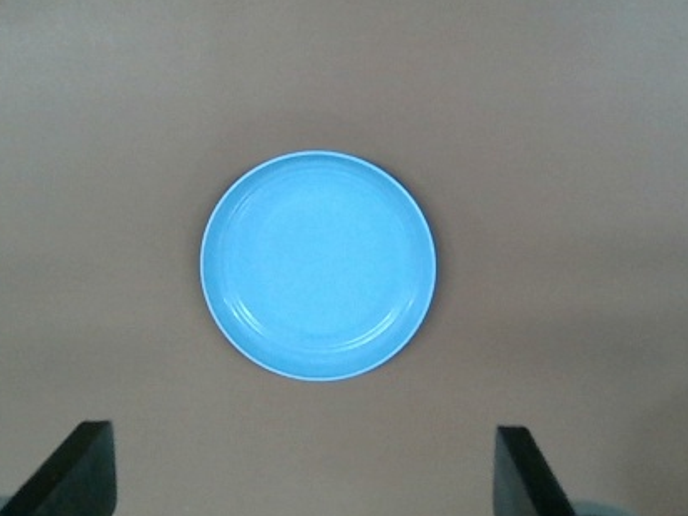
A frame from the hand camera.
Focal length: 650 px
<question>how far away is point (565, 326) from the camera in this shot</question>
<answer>0.580 m</answer>
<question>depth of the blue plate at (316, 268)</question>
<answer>0.570 m</answer>
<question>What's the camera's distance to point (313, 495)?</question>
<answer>0.627 m</answer>
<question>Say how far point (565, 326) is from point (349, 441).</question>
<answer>0.223 m</answer>
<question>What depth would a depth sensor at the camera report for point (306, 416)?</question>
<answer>0.609 m</answer>
